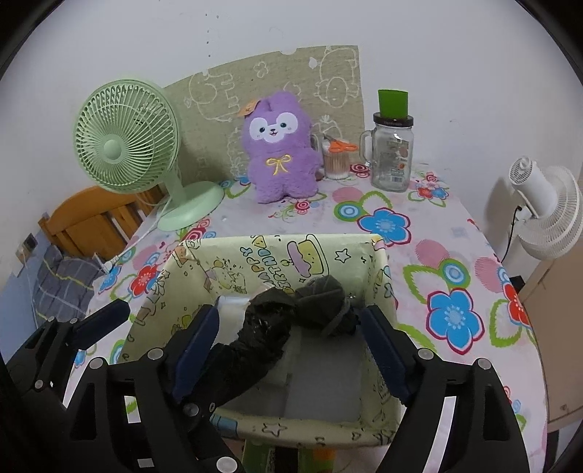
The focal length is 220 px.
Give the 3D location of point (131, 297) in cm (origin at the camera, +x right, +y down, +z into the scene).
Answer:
(-26.9, 8.1, 30.7)

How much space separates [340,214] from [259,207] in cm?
15.4

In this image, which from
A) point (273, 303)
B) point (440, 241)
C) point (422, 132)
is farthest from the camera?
point (422, 132)

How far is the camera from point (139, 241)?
42.0cm

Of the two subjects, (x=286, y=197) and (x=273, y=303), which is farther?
(x=286, y=197)

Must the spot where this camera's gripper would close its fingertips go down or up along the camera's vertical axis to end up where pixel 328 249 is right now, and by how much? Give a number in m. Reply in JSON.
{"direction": "up", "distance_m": 0.036}

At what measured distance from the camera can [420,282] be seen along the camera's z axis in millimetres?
241

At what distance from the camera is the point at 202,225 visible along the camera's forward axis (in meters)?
0.413

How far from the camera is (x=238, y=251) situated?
0.205 metres

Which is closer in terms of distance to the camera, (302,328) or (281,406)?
(281,406)

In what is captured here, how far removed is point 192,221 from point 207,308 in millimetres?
360

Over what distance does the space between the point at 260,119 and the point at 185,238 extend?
26.6cm

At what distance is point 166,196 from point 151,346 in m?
0.529

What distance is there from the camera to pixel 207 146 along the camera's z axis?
0.481m

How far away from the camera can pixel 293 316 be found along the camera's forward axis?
17.0cm

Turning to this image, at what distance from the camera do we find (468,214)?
30.7 cm

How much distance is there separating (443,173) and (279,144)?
442mm

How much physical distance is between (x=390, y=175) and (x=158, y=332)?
0.409 metres

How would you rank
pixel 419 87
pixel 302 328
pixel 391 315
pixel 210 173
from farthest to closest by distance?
pixel 210 173 > pixel 419 87 > pixel 302 328 > pixel 391 315

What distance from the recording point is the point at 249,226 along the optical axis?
1.253 ft

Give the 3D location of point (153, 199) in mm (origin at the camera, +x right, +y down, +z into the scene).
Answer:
(-386, -143, 544)

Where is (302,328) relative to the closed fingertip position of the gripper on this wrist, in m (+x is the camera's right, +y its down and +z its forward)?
(0.012, 0.044, 0.089)

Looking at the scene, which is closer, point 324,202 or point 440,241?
point 440,241

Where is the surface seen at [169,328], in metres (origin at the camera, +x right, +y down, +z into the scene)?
(-0.113, 0.074, 0.180)

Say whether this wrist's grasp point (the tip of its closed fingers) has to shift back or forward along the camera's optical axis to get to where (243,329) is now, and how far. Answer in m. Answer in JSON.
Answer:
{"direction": "forward", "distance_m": 0.031}

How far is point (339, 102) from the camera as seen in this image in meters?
0.394

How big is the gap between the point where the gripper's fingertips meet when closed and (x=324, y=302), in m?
0.057
